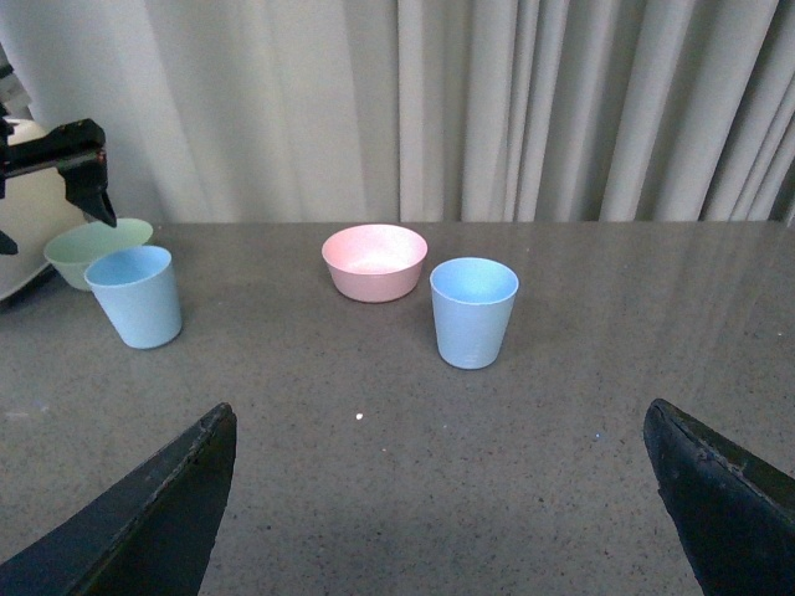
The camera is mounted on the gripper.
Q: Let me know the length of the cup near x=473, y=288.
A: Roughly 103 mm.
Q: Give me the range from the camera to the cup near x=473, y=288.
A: Roughly 478 mm.
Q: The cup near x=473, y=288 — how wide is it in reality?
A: Roughly 69 mm.
